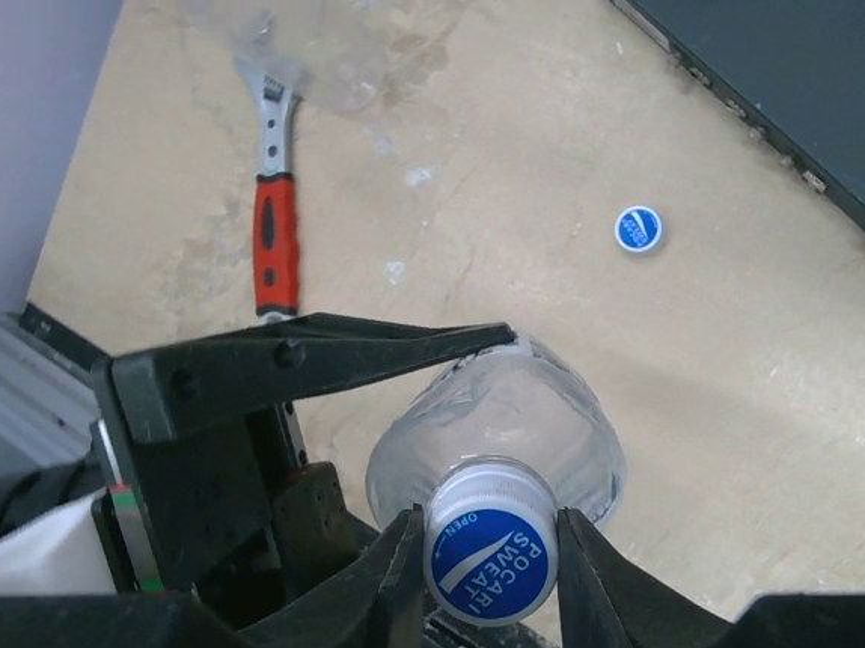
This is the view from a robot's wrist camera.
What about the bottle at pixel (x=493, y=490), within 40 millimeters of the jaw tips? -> yes
